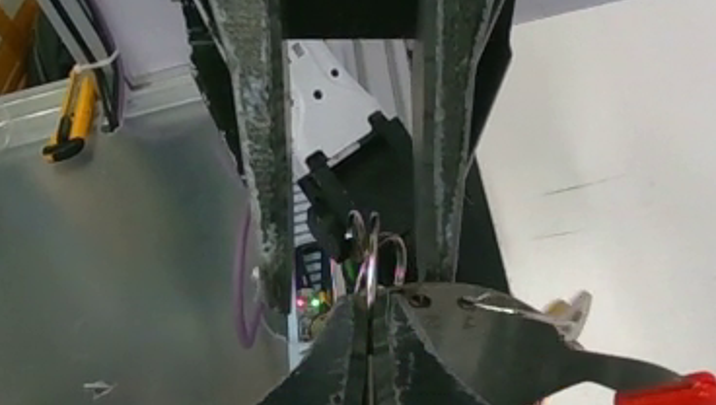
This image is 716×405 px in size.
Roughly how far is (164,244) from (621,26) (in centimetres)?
45.0

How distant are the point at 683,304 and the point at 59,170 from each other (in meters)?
0.573

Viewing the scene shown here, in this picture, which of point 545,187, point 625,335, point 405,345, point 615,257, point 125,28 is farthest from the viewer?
point 125,28

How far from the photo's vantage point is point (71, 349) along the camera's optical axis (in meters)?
0.667

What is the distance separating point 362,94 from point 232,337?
0.710 feet

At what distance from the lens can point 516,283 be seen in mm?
609

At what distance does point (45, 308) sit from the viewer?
70.1 cm

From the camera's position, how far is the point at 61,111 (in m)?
0.838

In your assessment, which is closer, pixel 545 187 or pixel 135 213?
pixel 545 187

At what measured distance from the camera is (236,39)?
5.90 inches

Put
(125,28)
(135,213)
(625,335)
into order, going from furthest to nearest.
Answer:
(125,28) → (135,213) → (625,335)

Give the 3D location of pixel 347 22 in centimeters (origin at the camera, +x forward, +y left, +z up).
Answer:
(20.1, 0.2, 4.3)

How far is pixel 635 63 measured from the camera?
72.3 centimetres

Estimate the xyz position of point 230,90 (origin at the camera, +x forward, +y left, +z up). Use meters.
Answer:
(0.186, 0.028, 0.025)

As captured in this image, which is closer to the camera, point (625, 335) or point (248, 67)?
point (248, 67)

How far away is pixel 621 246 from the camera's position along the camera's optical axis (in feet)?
1.993

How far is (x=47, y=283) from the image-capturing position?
720 mm

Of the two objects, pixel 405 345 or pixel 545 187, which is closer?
pixel 405 345

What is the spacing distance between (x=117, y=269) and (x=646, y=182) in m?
0.436

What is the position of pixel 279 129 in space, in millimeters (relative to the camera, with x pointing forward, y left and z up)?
(151, 14, 13)

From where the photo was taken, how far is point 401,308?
0.436 ft

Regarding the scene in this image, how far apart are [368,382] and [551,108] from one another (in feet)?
2.097

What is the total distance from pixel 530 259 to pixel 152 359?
295mm
